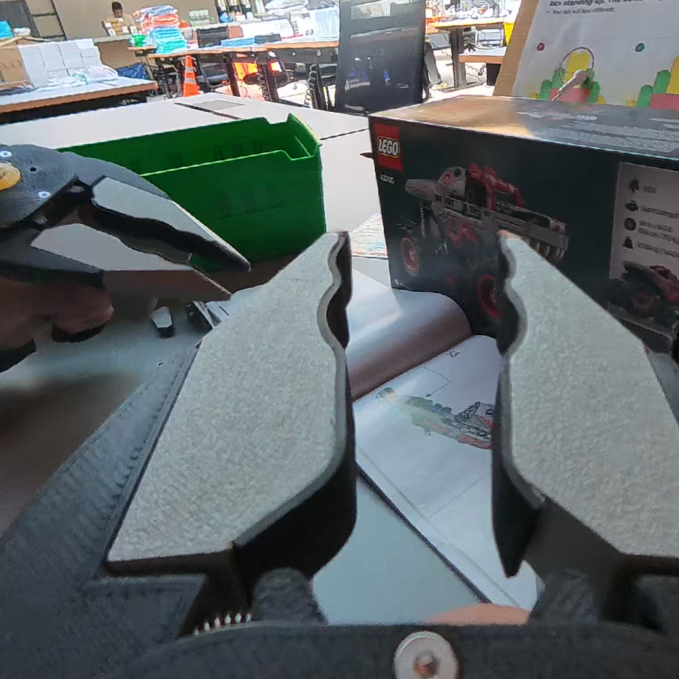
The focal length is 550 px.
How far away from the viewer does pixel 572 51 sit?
15.27 inches

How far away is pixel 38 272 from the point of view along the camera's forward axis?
1.012ft

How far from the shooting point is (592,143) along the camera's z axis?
23.6 cm

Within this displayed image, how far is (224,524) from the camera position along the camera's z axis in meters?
0.071

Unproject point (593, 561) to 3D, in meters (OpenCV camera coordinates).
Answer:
(0.030, 0.026, 0.063)

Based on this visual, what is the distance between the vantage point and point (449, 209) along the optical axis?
0.339 metres

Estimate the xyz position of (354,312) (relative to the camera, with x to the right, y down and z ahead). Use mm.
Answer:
(14, -22, 415)

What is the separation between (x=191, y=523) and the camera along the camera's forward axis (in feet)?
0.236

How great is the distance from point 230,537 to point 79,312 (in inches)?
13.24

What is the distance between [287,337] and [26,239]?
0.271 metres

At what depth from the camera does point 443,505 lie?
258 mm

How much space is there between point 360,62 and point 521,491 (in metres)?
1.987

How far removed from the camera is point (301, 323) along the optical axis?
0.102 meters

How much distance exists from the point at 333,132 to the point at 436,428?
874mm

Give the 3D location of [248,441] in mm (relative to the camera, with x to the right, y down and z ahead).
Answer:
(-12, 14, 81)

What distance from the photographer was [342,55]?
1.879 m

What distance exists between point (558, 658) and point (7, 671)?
0.052 meters
